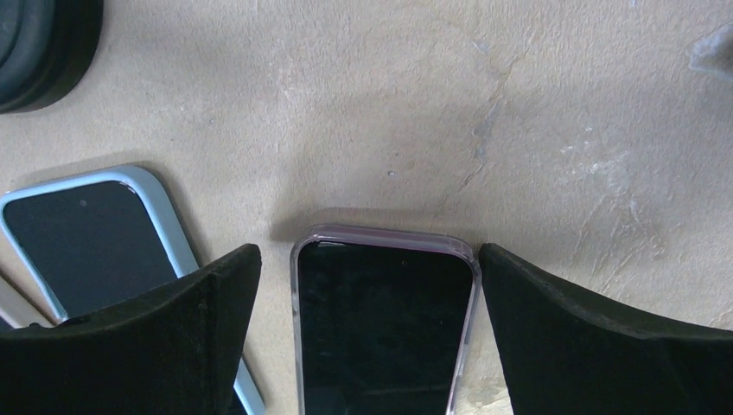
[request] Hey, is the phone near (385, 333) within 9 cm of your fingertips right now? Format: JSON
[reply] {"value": true}
